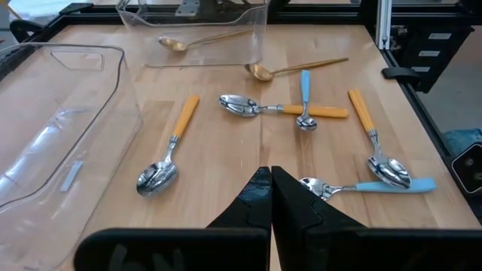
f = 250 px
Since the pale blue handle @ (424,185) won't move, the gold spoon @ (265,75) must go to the right in the image to meet it.
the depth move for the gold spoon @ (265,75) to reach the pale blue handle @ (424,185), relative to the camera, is closer
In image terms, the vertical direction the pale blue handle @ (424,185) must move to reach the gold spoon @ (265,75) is up.
